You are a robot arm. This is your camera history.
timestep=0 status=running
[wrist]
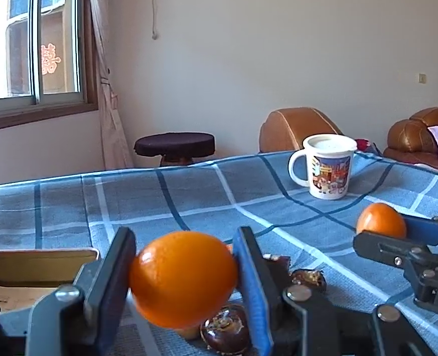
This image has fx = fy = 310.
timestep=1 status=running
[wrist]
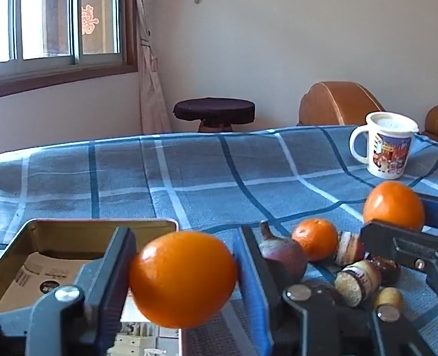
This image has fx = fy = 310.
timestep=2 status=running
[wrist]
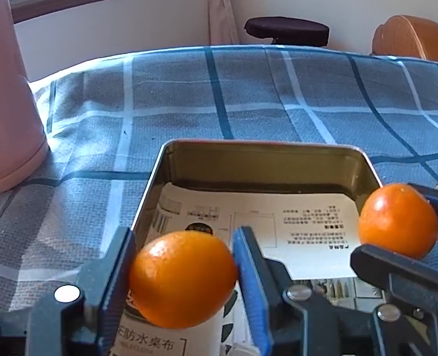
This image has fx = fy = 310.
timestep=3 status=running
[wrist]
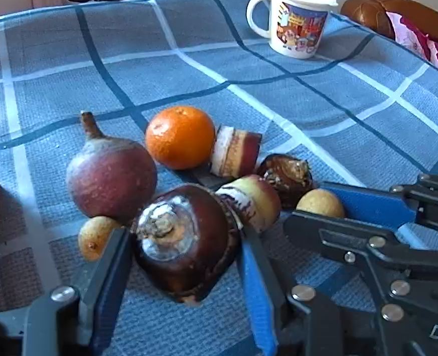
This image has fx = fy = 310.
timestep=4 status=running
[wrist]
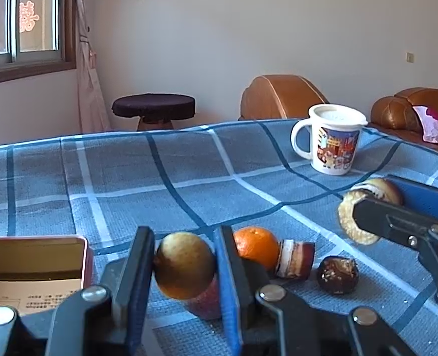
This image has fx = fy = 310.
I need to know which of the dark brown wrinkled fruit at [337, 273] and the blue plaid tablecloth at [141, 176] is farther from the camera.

the blue plaid tablecloth

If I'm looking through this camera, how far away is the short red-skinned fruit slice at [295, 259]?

0.24 metres

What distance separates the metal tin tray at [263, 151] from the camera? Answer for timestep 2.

0.22 metres

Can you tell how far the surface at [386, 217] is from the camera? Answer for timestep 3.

0.15 metres

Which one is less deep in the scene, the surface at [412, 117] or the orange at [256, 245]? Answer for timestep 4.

the orange at [256, 245]

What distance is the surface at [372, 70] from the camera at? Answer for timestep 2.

0.39 metres

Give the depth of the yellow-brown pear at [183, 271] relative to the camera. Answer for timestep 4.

0.11 metres

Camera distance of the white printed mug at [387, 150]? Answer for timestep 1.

0.46 metres

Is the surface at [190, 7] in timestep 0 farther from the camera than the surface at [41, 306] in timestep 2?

yes

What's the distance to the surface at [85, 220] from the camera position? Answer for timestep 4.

0.31 metres

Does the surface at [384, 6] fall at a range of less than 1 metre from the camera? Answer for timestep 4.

no

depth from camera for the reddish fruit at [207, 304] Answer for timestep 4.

0.19 metres

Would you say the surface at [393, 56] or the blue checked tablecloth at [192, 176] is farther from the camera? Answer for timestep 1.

the surface at [393, 56]

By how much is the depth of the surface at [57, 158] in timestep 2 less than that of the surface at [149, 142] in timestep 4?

0.16 metres

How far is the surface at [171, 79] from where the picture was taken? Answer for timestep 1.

2.56 metres

